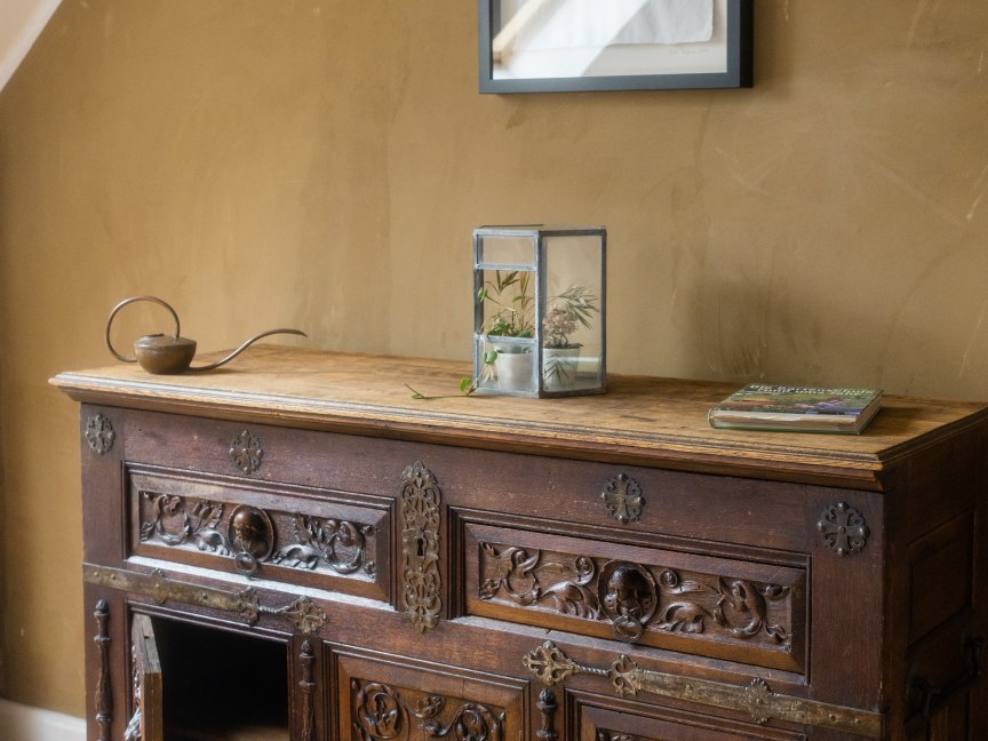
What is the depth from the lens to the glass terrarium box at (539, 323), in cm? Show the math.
Opposite edges: (539, 227), (539, 398)
Real size across the line of sight ≈ 26.3 cm
Apparent size = 398 − 227 = 171 px
Focal length ≈ 1550 px
Distance from the camera = focal length × real size ÷ apparent size = 1550 × 26.3 ÷ 171 = 238.4 cm
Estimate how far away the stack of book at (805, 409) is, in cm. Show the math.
Opposite edges: (713, 407), (878, 412)
Real size across the line of sight ≈ 21.8 cm
Apparent size = √((878 − 713)² + (412 − 407)²) = 165 px
Distance from the camera = focal length × real size ÷ apparent size = 1550 × 21.8 ÷ 165 = 204.8 cm
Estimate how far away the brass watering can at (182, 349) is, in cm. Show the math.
Opposite edges: (127, 297), (304, 336)
Real size across the line of sight ≈ 30.4 cm
Apparent size = √((304 − 127)² + (336 − 297)²) = 181 px
Distance from the camera = focal length × real size ÷ apparent size = 1550 × 30.4 ÷ 181 = 260.3 cm
